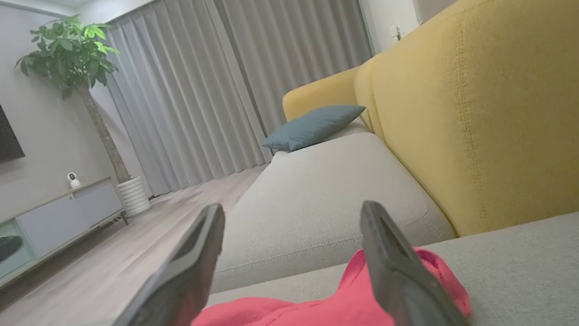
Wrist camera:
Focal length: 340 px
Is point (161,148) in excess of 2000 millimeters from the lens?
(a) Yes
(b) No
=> a
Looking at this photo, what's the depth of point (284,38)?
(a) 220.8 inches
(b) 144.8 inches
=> b
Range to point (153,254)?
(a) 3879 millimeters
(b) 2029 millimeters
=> b
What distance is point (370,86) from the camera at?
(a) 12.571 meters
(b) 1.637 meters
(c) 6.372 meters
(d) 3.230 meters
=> b
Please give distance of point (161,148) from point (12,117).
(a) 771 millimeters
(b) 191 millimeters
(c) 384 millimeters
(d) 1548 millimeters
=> d
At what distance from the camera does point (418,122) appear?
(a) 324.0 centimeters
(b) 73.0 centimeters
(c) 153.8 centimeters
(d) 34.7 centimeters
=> b
